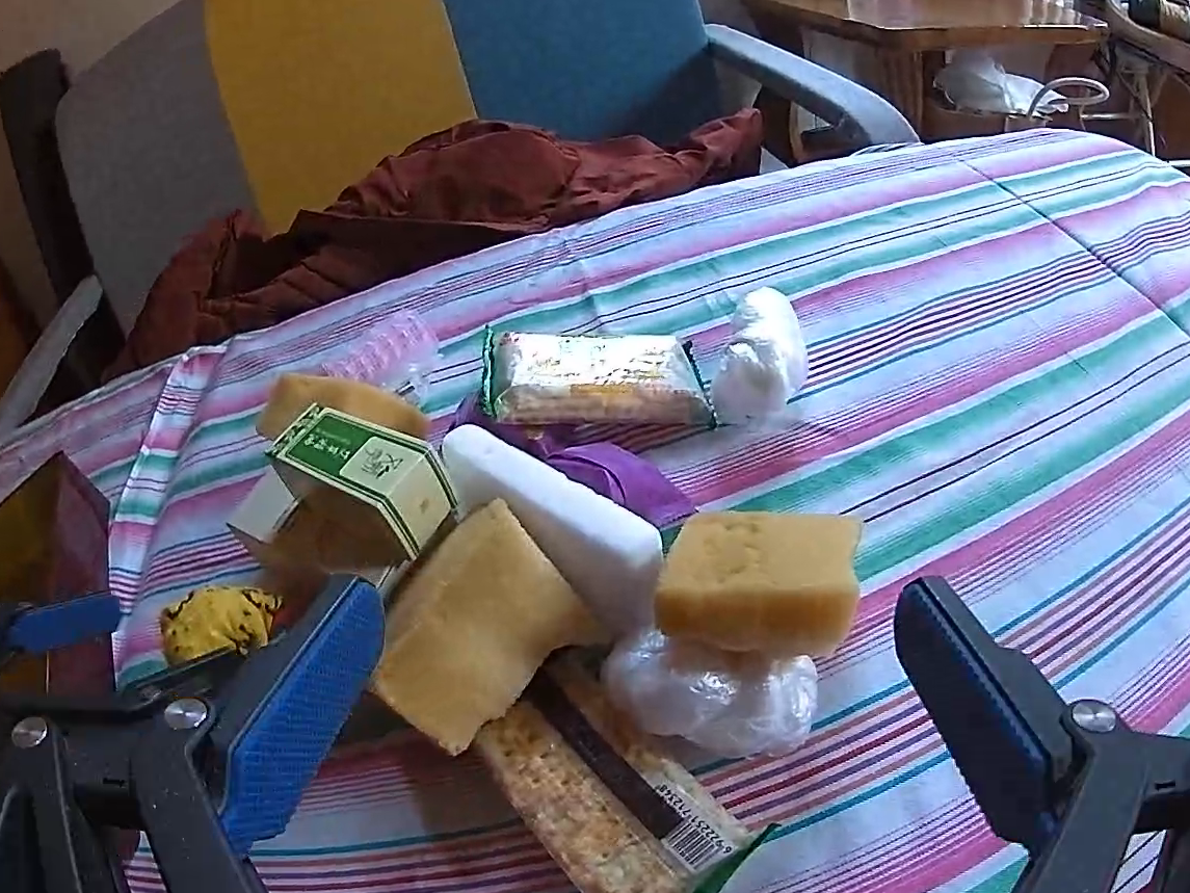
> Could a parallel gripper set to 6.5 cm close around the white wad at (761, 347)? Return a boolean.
True
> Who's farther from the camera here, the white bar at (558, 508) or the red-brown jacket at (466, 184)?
The red-brown jacket.
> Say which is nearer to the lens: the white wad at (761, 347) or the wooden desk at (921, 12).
The white wad.
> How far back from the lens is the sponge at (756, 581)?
0.175 m.
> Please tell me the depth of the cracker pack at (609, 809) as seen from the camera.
0.162 m.
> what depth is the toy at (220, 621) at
0.183 m.
